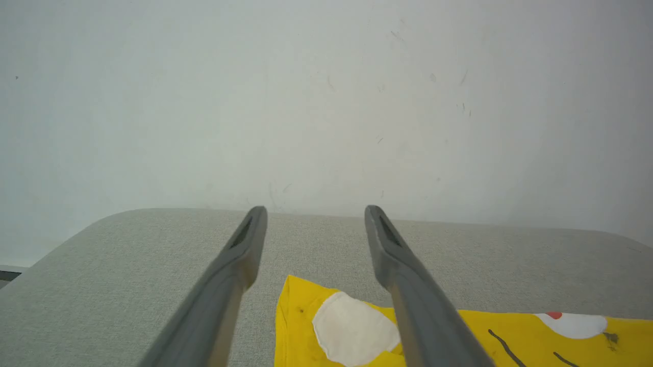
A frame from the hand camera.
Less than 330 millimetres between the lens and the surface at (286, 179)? no
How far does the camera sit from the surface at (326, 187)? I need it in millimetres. 599 millimetres
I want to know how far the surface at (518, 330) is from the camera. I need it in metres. 0.246 metres
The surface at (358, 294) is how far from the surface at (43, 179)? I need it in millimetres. 801 millimetres
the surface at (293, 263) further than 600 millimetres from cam no
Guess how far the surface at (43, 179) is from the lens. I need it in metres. 0.585 metres
